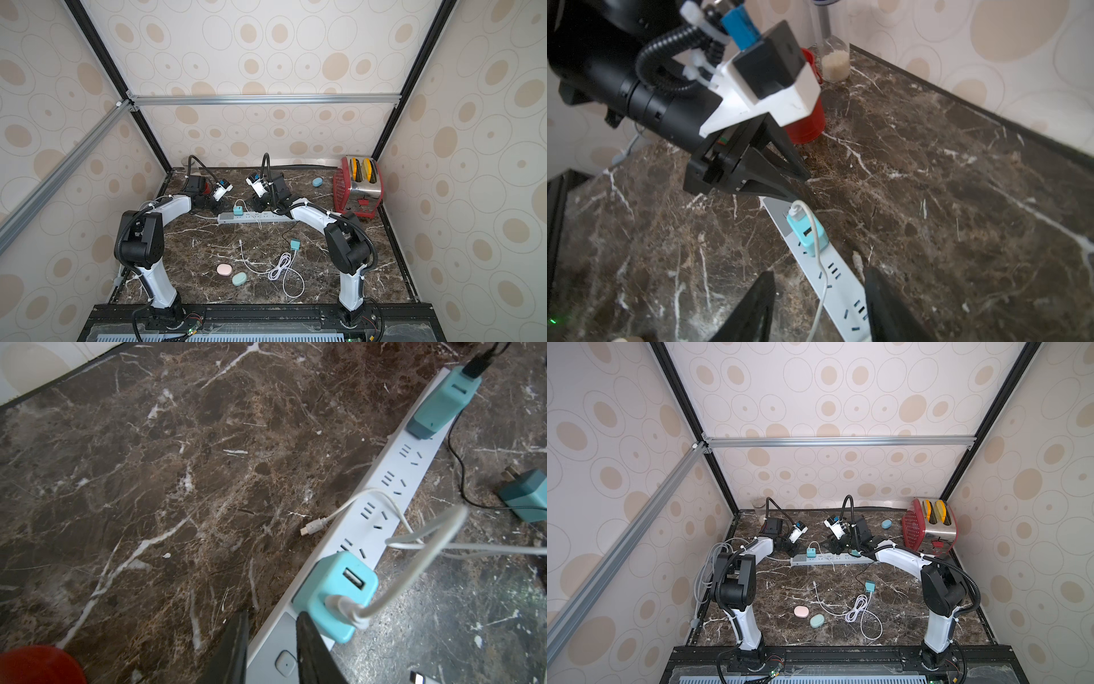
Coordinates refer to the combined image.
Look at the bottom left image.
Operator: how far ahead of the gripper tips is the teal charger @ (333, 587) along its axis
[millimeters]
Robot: 13 millimeters
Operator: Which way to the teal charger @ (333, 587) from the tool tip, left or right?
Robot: Right
